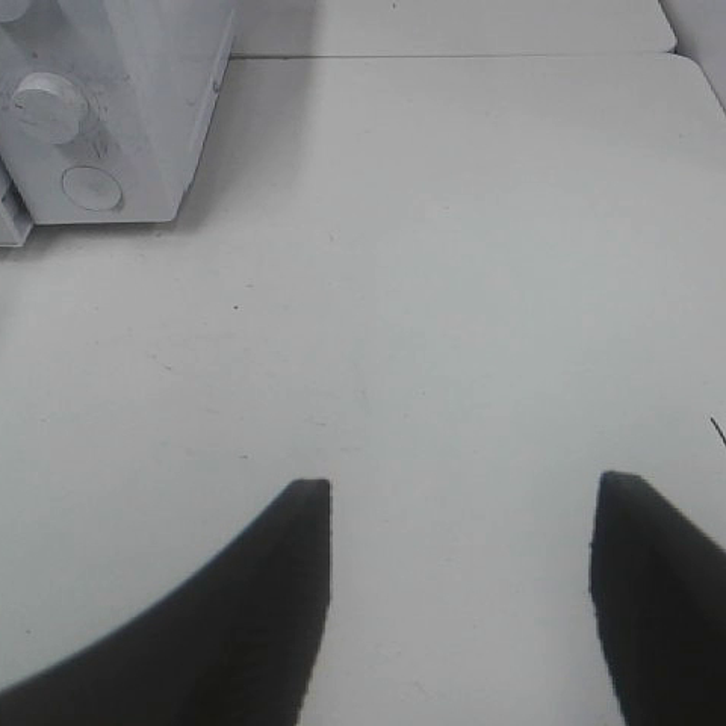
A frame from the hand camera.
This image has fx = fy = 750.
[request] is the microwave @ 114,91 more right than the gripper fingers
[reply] no
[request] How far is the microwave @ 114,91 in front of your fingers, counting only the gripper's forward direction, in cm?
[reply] 35cm in the pointing direction.
